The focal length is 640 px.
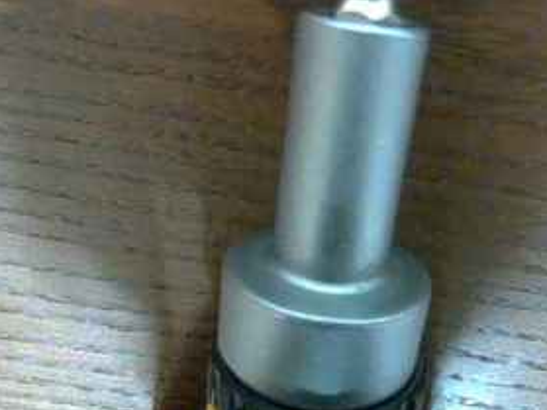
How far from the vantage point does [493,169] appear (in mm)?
73

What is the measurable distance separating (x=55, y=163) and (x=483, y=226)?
0.05 m

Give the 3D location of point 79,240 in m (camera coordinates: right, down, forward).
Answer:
(-0.024, 0.005, 0.082)

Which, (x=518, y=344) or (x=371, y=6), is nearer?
(x=371, y=6)

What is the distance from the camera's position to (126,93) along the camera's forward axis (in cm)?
7.2

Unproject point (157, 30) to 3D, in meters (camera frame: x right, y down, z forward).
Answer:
(-0.012, -0.018, 0.068)

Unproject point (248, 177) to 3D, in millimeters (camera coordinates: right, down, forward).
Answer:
(-3, -3, 76)

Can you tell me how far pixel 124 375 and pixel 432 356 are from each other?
44mm

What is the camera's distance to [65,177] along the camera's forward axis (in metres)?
0.08

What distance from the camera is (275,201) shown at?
0.08m

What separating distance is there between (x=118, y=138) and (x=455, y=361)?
5.4 centimetres

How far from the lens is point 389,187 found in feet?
0.21

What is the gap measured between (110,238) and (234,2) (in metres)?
0.03

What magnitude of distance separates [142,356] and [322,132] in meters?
0.05

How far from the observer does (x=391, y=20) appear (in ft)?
0.20

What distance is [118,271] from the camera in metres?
0.08

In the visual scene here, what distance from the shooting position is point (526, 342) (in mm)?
84

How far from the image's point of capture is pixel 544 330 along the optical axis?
83mm
